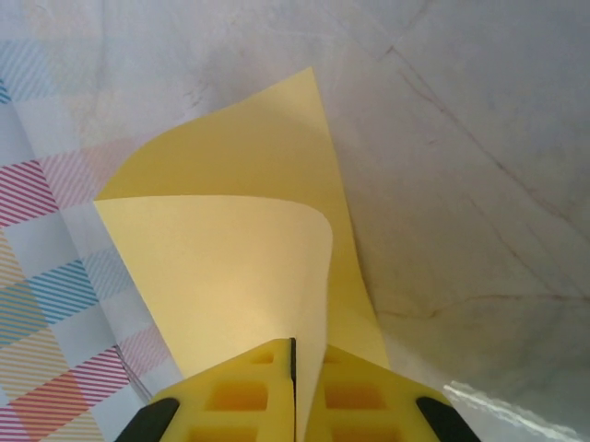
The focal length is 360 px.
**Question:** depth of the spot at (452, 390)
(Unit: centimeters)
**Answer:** I'd say 8.9 cm.

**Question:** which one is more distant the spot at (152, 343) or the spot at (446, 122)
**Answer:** The spot at (152, 343) is more distant.

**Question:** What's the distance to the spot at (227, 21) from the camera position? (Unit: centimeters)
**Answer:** Roughly 10.2 cm from the viewpoint.

